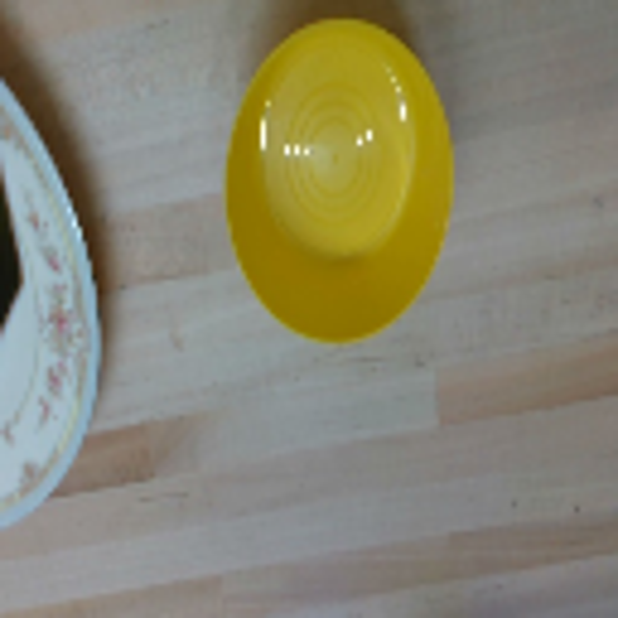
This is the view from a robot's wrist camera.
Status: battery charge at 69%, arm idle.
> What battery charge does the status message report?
The reported battery charge is 69%.
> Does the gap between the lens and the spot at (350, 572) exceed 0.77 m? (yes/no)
no
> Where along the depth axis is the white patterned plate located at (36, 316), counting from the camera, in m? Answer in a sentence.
The white patterned plate located at (36, 316) sits about 0.352 m away.
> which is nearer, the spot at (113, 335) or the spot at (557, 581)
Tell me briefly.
Looks like the spot at (113, 335).
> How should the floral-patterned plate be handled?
It should be gripped gently by its rim and kept level, as it may be breakable and there may be something on it.
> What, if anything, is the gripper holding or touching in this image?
No gripper is visible in the image, and nothing is seen being held or touched.
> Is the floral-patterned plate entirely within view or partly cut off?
The plate is partly cut off by the left edge of the image.
